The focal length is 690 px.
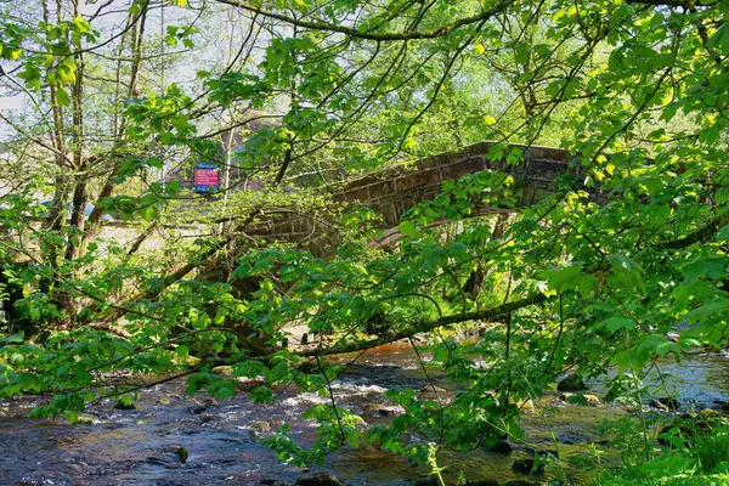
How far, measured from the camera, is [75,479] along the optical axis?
20.0ft

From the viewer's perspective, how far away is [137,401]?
9.17 meters

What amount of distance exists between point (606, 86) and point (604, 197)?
7236 millimetres

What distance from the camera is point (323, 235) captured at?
1034 centimetres

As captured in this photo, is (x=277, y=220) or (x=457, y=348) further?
(x=277, y=220)

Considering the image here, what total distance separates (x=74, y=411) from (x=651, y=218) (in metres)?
2.93

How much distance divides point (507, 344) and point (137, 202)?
2051 millimetres

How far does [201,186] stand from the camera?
44.8ft

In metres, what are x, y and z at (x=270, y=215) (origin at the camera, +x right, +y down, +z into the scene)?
(-1.49, -0.43, 10.96)

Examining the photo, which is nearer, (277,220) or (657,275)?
(657,275)

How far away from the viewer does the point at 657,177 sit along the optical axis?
12.2 feet

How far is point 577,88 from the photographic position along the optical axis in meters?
3.76

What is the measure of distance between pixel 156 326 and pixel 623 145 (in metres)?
3.55

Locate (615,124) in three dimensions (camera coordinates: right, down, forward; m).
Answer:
(1.56, -0.74, 4.29)

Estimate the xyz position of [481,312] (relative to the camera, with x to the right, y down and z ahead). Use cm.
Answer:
(61, 36, 360)

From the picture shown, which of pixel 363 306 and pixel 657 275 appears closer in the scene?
pixel 657 275

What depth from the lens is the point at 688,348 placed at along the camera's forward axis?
1.78 m

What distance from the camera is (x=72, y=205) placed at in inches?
382

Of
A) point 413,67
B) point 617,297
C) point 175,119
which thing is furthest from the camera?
point 413,67

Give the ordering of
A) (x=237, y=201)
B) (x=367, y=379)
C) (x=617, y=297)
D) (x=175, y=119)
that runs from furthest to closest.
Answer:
1. (x=367, y=379)
2. (x=237, y=201)
3. (x=175, y=119)
4. (x=617, y=297)

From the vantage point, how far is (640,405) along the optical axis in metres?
3.91

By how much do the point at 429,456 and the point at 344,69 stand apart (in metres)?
2.12

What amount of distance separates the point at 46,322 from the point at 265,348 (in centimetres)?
661
